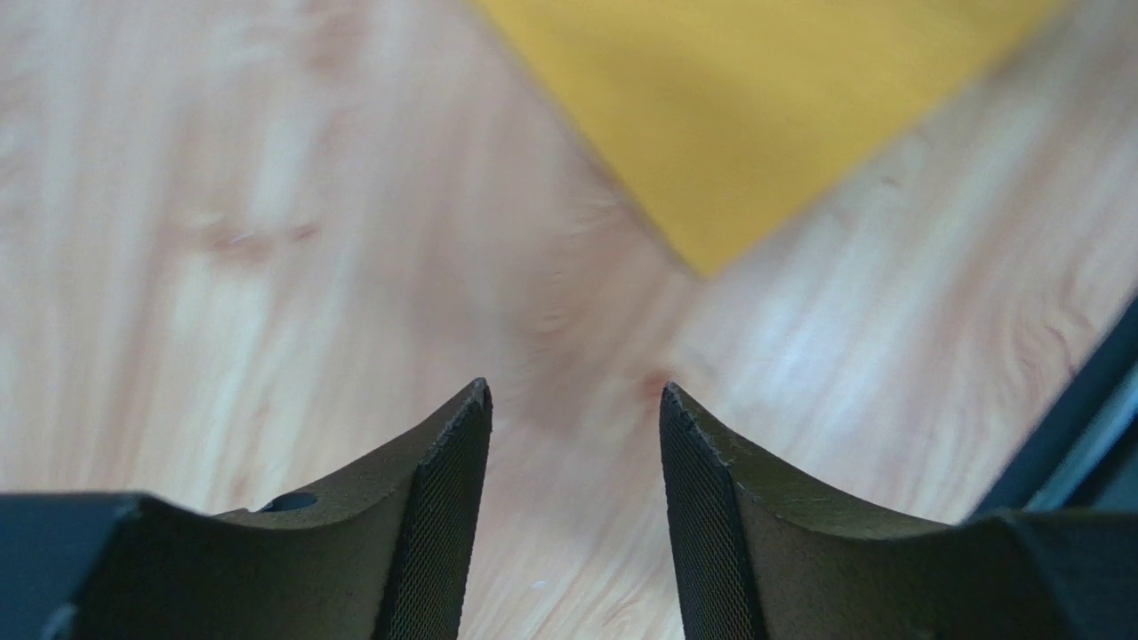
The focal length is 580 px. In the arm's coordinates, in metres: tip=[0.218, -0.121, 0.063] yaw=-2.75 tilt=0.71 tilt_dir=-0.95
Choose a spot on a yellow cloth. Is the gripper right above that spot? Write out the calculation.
Yellow cloth: pixel (733, 99)
Where the gripper would land: (605, 349)
Offset right in the picture ≈ 0.039 m
Offset up in the picture ≈ 0.084 m
Picture right, in the arm's axes = (cos(yaw), sin(yaw)) = (cos(-2.75), sin(-2.75)) = (-0.924, -0.382)
Picture up, in the arm's axes = (-sin(yaw), cos(yaw)) = (0.382, -0.924)
Move = offset right × picture right + offset up × picture up = 0.039 × (-0.924, -0.382) + 0.084 × (0.382, -0.924) = (-0.004, -0.093) m
New position = tip + move = (0.218, -0.121) + (-0.004, -0.093) = (0.214, -0.214) m
Length of the move = √((-0.004)² + (-0.093)²) = 0.093 m
Lined up (within 0.02 m)? 0.093 ≥ 0.02, so no
